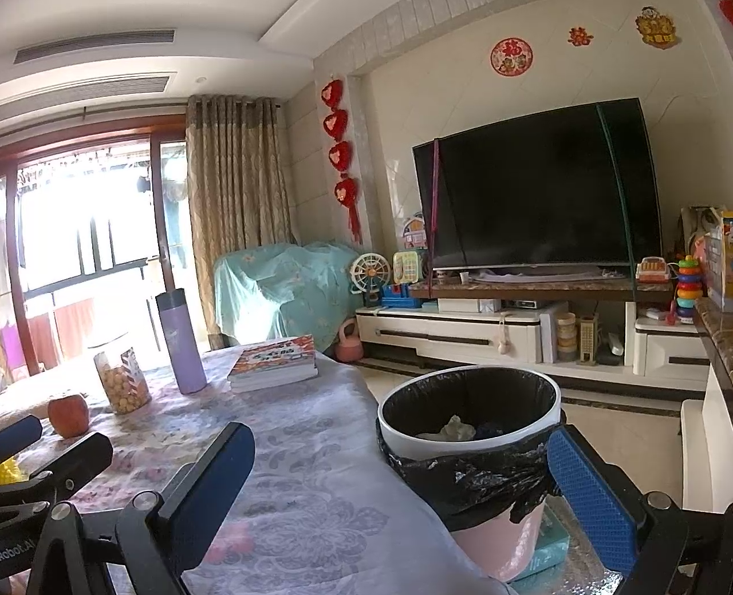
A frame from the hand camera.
| the bin at (469, 389) z distance from camera (meters) | 0.42 |
| further back: the spot at pixel (271, 137) or the spot at pixel (577, 256) | spot at pixel (271, 137) |
| depth of the spot at pixel (265, 91) (meters) | 2.34 |
